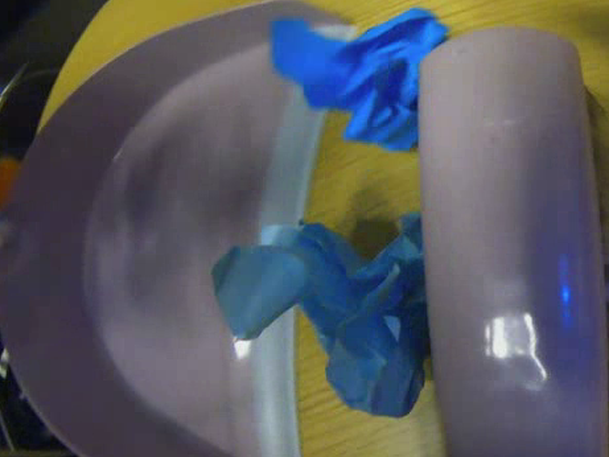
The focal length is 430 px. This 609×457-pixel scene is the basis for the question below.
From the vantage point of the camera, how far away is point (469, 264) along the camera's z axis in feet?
0.232

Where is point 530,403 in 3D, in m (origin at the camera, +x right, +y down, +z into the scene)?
(0.037, 0.034, 0.058)

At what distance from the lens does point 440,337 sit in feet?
0.246

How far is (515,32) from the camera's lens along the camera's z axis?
0.253 ft

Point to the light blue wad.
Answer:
(337,308)

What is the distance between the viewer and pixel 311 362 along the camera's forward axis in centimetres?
14.6

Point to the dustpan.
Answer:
[145, 248]

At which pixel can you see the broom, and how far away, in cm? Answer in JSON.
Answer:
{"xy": [515, 288], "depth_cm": 6.4}

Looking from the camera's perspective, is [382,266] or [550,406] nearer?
[550,406]

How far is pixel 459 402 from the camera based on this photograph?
2.70 inches

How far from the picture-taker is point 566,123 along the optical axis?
0.070 meters

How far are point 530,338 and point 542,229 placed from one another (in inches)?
0.88

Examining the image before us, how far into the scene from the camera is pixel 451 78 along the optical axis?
8.3 cm

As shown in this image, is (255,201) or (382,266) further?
(255,201)

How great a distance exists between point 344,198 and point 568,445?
0.116 m

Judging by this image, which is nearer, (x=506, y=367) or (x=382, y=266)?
(x=506, y=367)

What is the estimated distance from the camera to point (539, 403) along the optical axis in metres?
0.058

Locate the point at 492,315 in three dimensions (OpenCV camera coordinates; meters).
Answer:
(0.032, 0.017, 0.066)

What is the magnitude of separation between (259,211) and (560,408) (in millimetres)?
135

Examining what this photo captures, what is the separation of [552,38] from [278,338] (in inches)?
5.36
